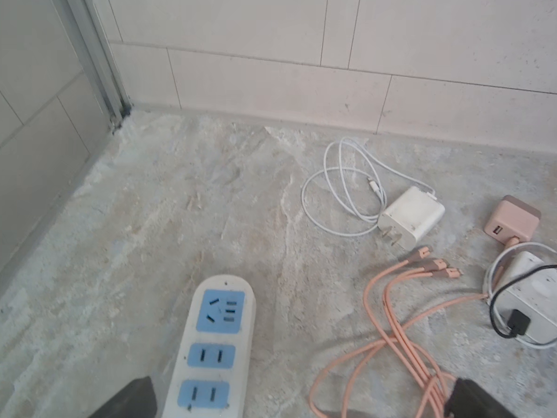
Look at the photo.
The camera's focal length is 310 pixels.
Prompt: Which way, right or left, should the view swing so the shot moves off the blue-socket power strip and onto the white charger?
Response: right

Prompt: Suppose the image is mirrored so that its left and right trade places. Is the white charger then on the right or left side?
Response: left

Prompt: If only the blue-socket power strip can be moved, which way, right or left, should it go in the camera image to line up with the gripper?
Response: right

